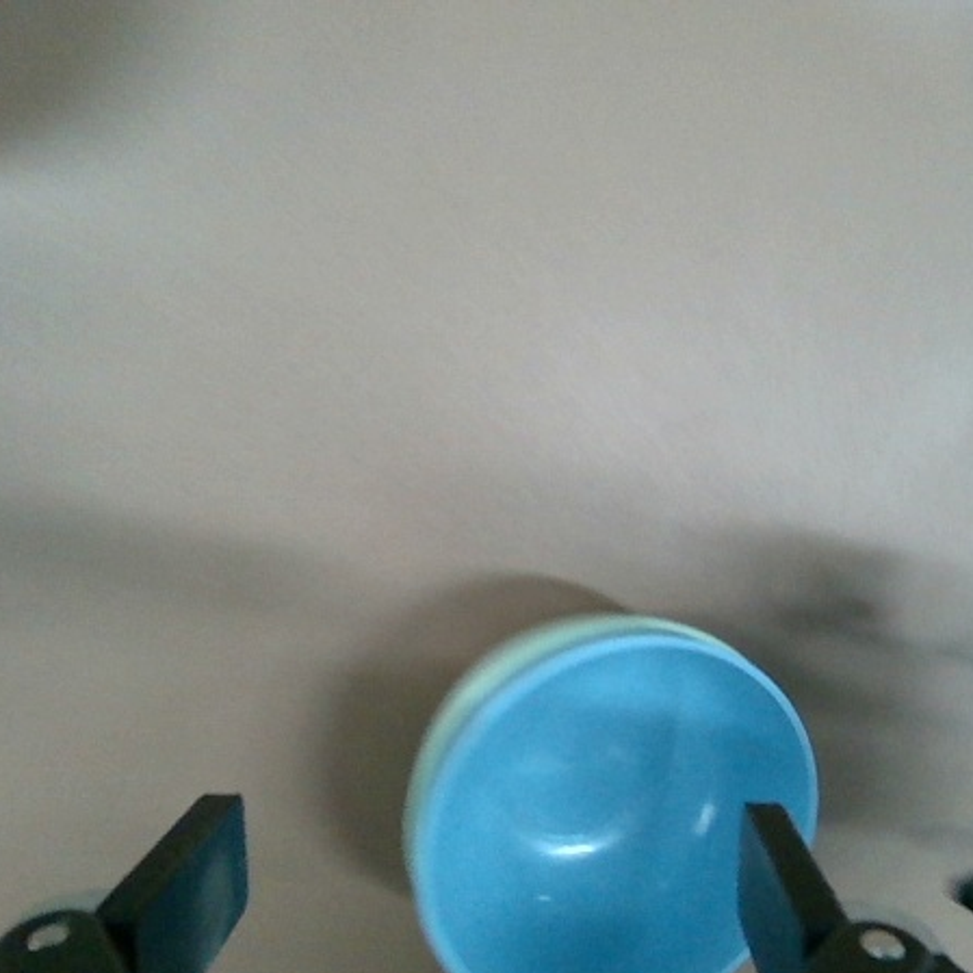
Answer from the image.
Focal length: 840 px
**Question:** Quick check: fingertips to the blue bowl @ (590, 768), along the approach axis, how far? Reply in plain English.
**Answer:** 14.2 cm or so.

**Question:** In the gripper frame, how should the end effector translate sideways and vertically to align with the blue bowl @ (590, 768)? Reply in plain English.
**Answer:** You'd move 2.6 cm to the right and 3.8 cm down.

